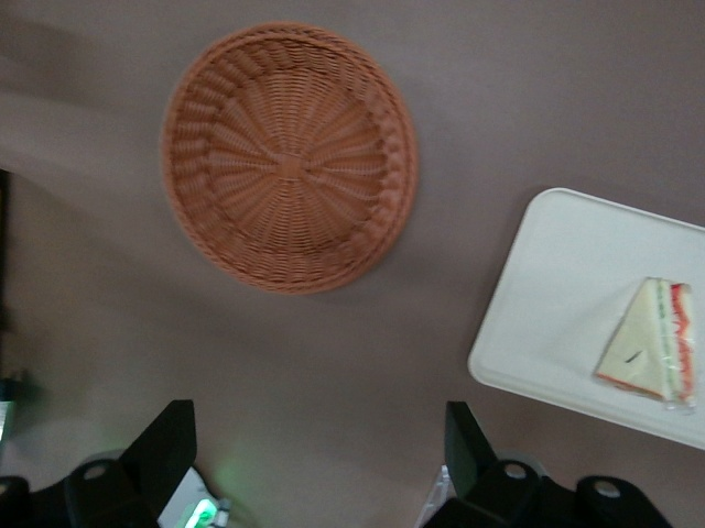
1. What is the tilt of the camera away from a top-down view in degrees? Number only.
17
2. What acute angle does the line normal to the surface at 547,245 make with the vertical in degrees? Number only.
1
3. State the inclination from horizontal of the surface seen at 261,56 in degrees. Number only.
61
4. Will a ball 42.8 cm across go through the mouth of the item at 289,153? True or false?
false
